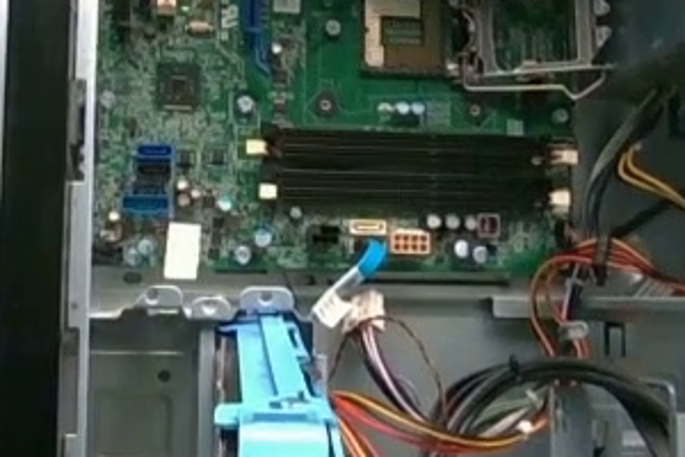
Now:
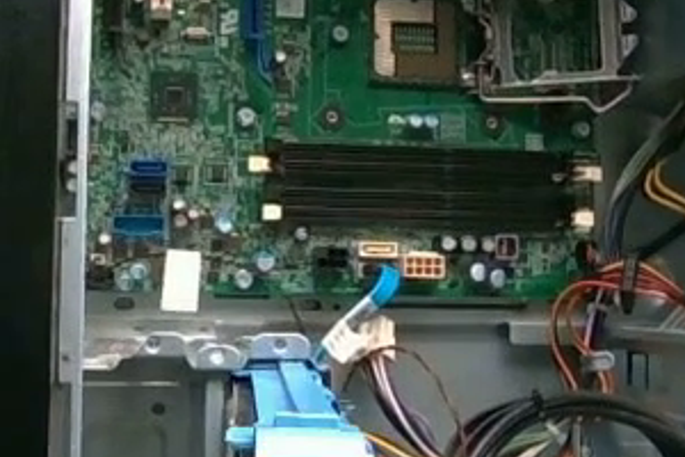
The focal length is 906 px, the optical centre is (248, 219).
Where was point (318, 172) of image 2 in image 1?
[312, 155]
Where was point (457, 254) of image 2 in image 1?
[442, 232]
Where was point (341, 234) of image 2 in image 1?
[333, 213]
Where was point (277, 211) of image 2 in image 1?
[273, 190]
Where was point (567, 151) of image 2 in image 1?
[545, 136]
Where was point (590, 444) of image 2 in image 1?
[564, 407]
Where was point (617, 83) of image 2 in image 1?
[592, 72]
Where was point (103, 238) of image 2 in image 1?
[113, 216]
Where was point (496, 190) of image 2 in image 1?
[479, 173]
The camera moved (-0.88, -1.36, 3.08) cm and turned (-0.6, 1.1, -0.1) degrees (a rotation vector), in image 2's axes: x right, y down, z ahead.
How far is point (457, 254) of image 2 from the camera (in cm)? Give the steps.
In image 1: (442, 232)
Lens distortion: small
Corrected for the turn = (442, 232) rotated by (0.6, -1.1, 0.1) degrees = (424, 223)
Shift in x = 424 − 457 = -33 px
Pixels from centre = 424 − 248 = 176 px
Depth = (focal length × move right − pixels from centre × move ahead) / shift = (906 × (-0.88) − 176 × 3.08) / (-33) = (-797.28 − 542.08) / (-33) = -1339.36 / (-33) = 40.6 cm
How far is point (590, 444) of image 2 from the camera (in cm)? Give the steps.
In image 1: (564, 407)
Lens distortion: small
Corrected for the turn = (564, 407) rotated by (0.6, -1.1, 0.1) degrees = (544, 396)
Shift in y = 396 − 444 = -48 px
Pixels from centre = 396 − 219 = 177 px
Depth = (focal length × move down − pixels from centre × move ahead) / shift = (906 × (-1.36) − 177 × 3.08) / (-48) = (-1232.16 − 545.16) / (-48) = -1777.32 / (-48) = 37.0 cm
